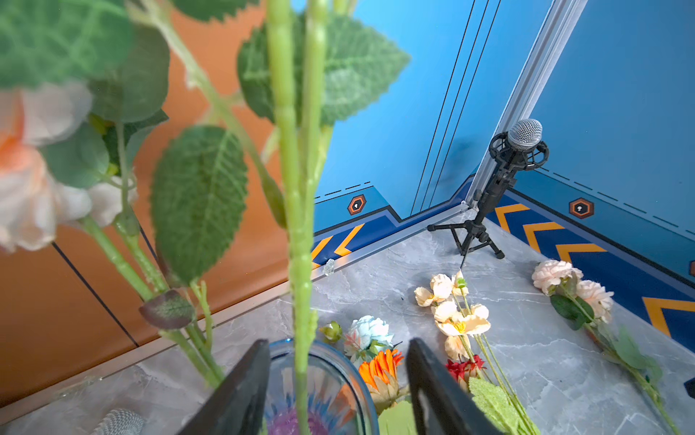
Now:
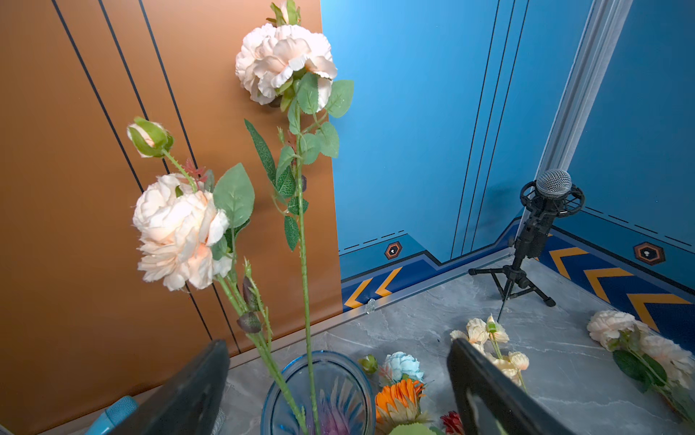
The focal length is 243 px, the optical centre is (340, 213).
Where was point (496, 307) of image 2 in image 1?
[454, 261]
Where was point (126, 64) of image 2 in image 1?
out of view
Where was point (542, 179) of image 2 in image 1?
[515, 130]
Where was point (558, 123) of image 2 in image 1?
[524, 76]
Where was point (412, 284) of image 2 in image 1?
[372, 242]
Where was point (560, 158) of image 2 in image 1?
[521, 113]
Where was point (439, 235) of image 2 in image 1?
[403, 189]
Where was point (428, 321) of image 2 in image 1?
[390, 280]
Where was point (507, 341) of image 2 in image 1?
[466, 294]
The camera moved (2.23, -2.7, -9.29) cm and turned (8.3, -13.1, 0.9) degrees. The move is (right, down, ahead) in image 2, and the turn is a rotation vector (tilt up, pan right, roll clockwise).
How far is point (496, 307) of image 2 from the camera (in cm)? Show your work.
Same point in image 1: (454, 261)
Lens distortion: small
Corrected for the turn = (454, 261) rotated by (-8.3, 13.1, -0.9) degrees = (540, 307)
Disparity in x = 540 − 496 = 44 px
Pixels from centre = 540 − 340 = 200 px
Depth = (focal length × move right − pixels from centre × move ahead) / disparity = (243 × 2.23 − 200 × (-9.29)) / 44 = (541.89 − (-1858)) / 44 = 2399.89 / 44 = 54.5 cm
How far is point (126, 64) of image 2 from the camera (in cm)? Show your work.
Same point in image 1: out of view, so can't triangulate
Estimated depth ≈ 27.5 cm
